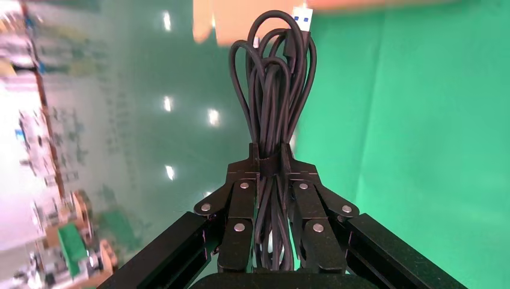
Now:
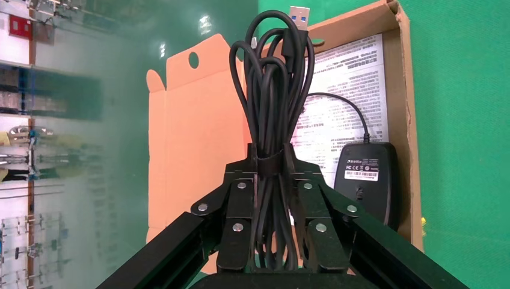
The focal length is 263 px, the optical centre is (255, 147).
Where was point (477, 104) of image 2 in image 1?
out of view
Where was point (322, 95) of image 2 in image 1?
out of view
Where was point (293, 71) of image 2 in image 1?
moved
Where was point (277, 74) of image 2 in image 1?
moved
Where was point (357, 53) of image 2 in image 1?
out of view
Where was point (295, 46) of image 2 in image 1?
moved
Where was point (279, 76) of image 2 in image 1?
moved
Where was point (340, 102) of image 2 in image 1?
out of view
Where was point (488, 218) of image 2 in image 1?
out of view
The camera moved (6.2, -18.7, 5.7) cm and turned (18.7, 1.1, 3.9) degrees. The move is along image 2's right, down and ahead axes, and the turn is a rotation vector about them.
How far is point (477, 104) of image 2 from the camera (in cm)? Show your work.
Same point in image 1: out of view, so can't triangulate
Depth by eye ≈ 19.9 cm
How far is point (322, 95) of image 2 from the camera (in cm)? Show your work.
Same point in image 1: out of view, so can't triangulate
Depth by eye ≈ 28.2 cm
